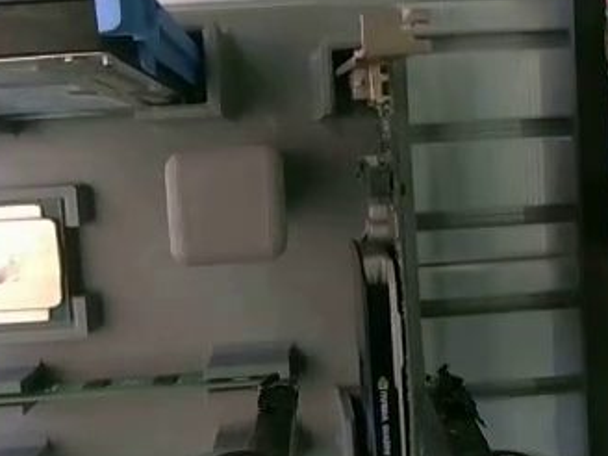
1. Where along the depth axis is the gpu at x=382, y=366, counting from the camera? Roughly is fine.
0.25 m
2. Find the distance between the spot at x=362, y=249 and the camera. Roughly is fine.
0.26 m
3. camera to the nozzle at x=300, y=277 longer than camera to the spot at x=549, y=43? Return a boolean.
I don't see any nozzle in this image.
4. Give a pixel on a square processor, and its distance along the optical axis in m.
x=6, y=264, 0.31 m
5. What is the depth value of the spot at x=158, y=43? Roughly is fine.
0.20 m
